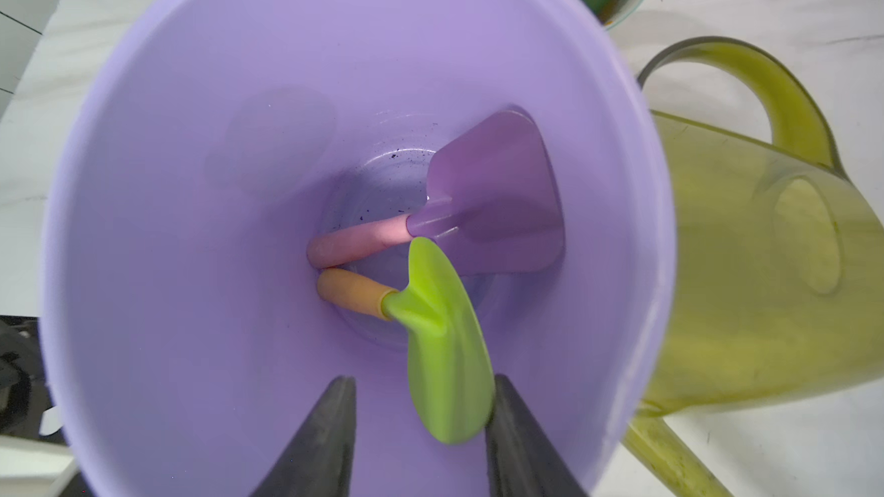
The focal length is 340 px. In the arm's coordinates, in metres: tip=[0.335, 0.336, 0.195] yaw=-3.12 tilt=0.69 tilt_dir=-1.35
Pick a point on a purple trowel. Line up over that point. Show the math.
Purple trowel: at (491, 217)
Going straight down, the gripper lands at: (459, 321)
Offset right in the picture: about 0.023 m
Offset up in the picture: about 0.059 m
Picture right, in the arm's axes = (cos(yaw), sin(yaw)) = (cos(-3.12), sin(-3.12)) = (-1.000, -0.022)
Picture up, in the arm's axes = (-sin(yaw), cos(yaw)) = (0.022, -1.000)
Move = offset right * picture right + offset up * picture up = 0.023 * (-1.000, -0.022) + 0.059 * (0.022, -1.000) = (-0.022, -0.060) m
New position = tip + move = (0.335, 0.336) + (-0.022, -0.060) = (0.313, 0.276) m
Length of the move = sqrt((-0.022)^2 + (-0.060)^2) = 0.064 m
Already lined up (within 0.02 m)? 0.064 >= 0.02, so no
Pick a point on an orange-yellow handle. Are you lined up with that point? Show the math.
Orange-yellow handle: at (345, 288)
Going straight down, the gripper lands at: (459, 321)
Offset right in the picture: about -0.078 m
Offset up in the picture: about 0.024 m
Picture right, in the arm's axes = (cos(yaw), sin(yaw)) = (cos(-3.12), sin(-3.12)) = (-1.000, -0.022)
Picture up, in the arm's axes = (-sin(yaw), cos(yaw)) = (0.022, -1.000)
Move = offset right * picture right + offset up * picture up = -0.078 * (-1.000, -0.022) + 0.024 * (0.022, -1.000) = (0.079, -0.022) m
New position = tip + move = (0.335, 0.336) + (0.079, -0.022) = (0.414, 0.314) m
Length of the move = sqrt(0.079^2 + (-0.022)^2) = 0.082 m
Lined up (within 0.02 m)? 0.082 >= 0.02, so no
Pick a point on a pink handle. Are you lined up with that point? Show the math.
Pink handle: at (348, 244)
Going straight down, the gripper lands at: (459, 321)
Offset right in the picture: about -0.077 m
Offset up in the picture: about 0.053 m
Picture right, in the arm's axes = (cos(yaw), sin(yaw)) = (cos(-3.12), sin(-3.12)) = (-1.000, -0.022)
Picture up, in the arm's axes = (-sin(yaw), cos(yaw)) = (0.022, -1.000)
Move = offset right * picture right + offset up * picture up = -0.077 * (-1.000, -0.022) + 0.053 * (0.022, -1.000) = (0.078, -0.051) m
New position = tip + move = (0.335, 0.336) + (0.078, -0.051) = (0.413, 0.285) m
Length of the move = sqrt(0.078^2 + (-0.051)^2) = 0.093 m
Lined up (within 0.02 m)? 0.093 >= 0.02, so no
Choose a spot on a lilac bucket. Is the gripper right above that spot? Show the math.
Lilac bucket: at (278, 98)
Going straight down, the gripper lands at: (459, 321)
Offset right in the picture: about -0.091 m
Offset up in the picture: about 0.120 m
Picture right, in the arm's axes = (cos(yaw), sin(yaw)) = (cos(-3.12), sin(-3.12)) = (-1.000, -0.022)
Picture up, in the arm's axes = (-sin(yaw), cos(yaw)) = (0.022, -1.000)
Move = offset right * picture right + offset up * picture up = -0.091 * (-1.000, -0.022) + 0.120 * (0.022, -1.000) = (0.094, -0.118) m
New position = tip + move = (0.335, 0.336) + (0.094, -0.118) = (0.429, 0.218) m
Length of the move = sqrt(0.094^2 + (-0.118)^2) = 0.151 m
Lined up (within 0.02 m)? 0.151 >= 0.02, so no
